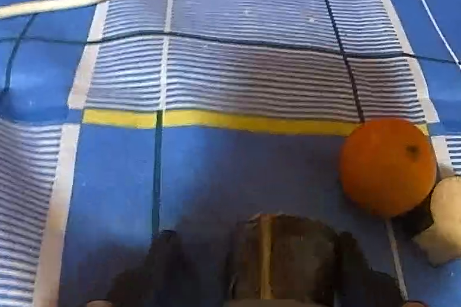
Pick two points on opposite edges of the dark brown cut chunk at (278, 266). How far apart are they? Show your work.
Physical span ≈ 3.1 cm
Endpoints: (227, 262), (335, 272)
Span in the image = √((335 − 227)² + (272 − 262)²) = 108 px
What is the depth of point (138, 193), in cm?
12.8
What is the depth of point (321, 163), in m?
0.15
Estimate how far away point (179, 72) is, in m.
0.16
